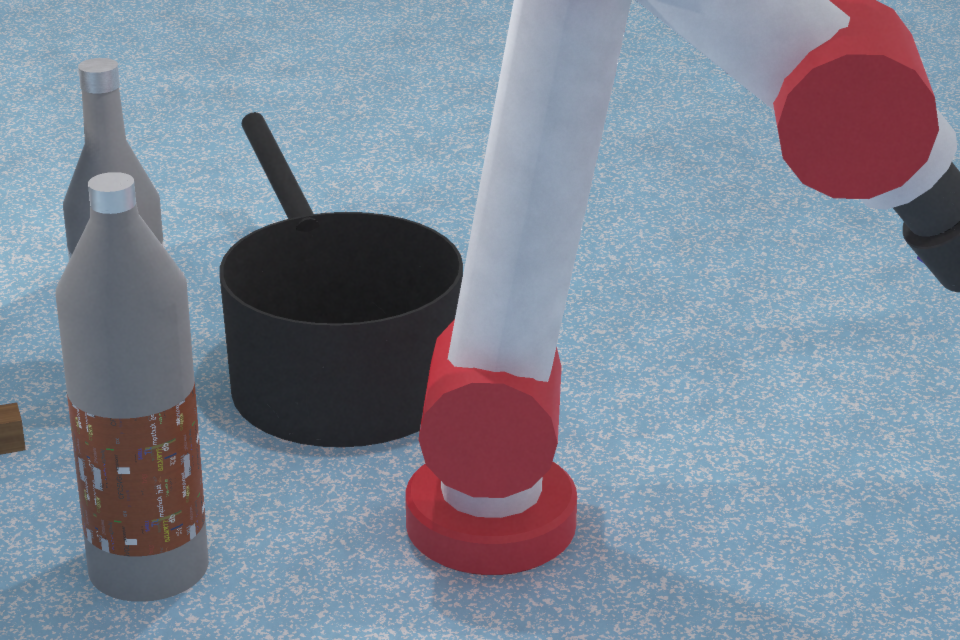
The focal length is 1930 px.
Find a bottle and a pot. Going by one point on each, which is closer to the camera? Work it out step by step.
Bottle: pixel (132, 402), depth ~ 130.1 cm
Pot: pixel (336, 285), depth ~ 170.3 cm
Compare the depths: 130.1 < 170.3
Answer: bottle
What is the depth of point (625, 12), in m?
1.241
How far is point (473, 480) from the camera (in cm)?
138.1
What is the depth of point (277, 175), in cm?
171.4
